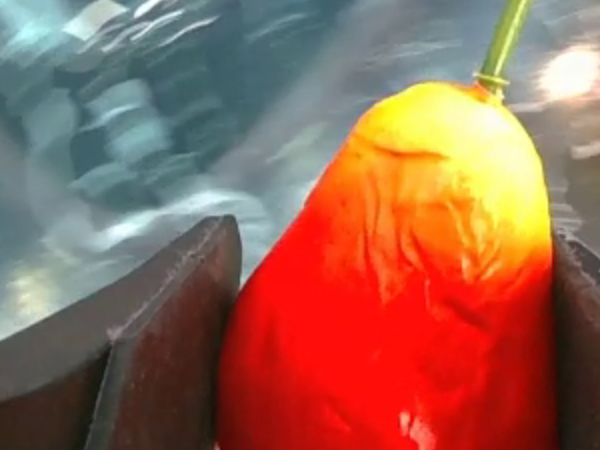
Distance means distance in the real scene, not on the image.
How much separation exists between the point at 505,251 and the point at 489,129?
0.021 metres

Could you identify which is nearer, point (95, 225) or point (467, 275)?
point (467, 275)

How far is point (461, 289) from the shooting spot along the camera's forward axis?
0.110m

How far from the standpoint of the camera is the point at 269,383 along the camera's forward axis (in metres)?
0.114

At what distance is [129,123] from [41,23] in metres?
0.049

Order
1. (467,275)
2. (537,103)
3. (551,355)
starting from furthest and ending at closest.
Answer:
1. (537,103)
2. (467,275)
3. (551,355)

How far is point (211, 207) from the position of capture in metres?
0.317

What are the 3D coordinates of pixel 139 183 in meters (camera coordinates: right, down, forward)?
(-0.061, -0.017, 0.311)

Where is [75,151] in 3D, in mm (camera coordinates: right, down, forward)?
(-84, -29, 307)

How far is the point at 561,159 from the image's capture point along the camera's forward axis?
33.8cm

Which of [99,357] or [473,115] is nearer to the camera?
[99,357]

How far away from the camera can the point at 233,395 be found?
0.093 metres

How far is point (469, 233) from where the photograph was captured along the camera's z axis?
11.2 cm

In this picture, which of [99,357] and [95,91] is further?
[95,91]

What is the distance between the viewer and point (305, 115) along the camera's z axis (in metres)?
0.319

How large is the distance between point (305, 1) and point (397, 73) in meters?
0.049

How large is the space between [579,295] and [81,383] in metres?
0.061

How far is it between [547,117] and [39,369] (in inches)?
11.68

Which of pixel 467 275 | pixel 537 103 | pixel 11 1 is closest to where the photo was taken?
pixel 467 275

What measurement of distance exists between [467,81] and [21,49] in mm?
178

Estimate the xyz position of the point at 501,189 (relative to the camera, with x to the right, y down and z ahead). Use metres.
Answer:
(0.031, -0.005, 0.116)

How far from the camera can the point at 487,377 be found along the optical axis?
0.108m

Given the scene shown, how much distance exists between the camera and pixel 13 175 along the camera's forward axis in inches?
11.98
